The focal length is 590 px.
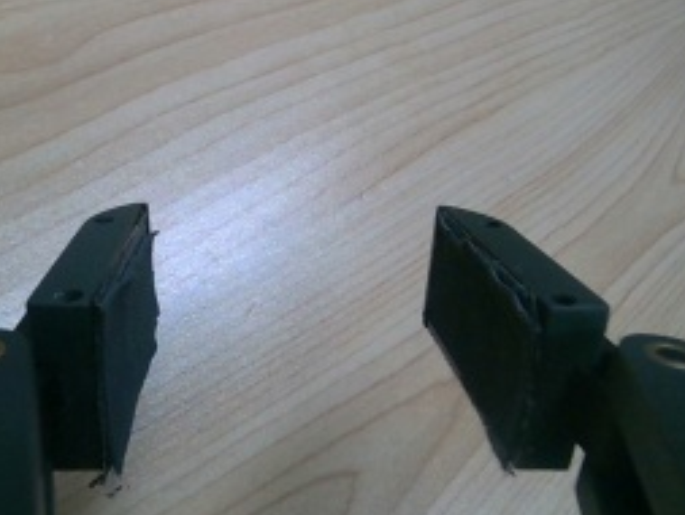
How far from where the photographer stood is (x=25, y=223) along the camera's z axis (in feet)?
0.39

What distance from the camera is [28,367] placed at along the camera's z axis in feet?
0.21

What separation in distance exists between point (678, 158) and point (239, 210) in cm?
18.6

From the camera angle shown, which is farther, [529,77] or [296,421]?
[529,77]

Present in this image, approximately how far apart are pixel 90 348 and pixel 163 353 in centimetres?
5.2

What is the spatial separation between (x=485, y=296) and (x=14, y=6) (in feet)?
0.45

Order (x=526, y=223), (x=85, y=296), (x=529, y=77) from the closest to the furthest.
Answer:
(x=85, y=296), (x=526, y=223), (x=529, y=77)

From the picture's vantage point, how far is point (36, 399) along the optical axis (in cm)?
5.9

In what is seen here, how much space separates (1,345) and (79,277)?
13mm

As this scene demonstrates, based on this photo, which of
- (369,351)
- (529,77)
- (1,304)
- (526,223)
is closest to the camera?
(1,304)

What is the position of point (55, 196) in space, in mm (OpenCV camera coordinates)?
(-65, -14, 125)

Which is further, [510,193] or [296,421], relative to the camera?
[510,193]

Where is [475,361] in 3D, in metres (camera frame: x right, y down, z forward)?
(0.021, 0.017, 0.099)

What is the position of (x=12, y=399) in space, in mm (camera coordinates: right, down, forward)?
(-35, 15, 58)

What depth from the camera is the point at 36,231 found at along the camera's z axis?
0.12 m

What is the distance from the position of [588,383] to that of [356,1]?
16.3cm

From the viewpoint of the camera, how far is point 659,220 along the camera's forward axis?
0.22 m

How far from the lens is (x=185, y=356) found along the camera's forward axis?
123 mm

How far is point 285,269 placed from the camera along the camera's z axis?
0.14 m

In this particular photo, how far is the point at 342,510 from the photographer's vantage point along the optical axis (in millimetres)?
123

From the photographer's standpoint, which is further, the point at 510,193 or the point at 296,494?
the point at 510,193

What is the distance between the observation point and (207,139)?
0.15 m
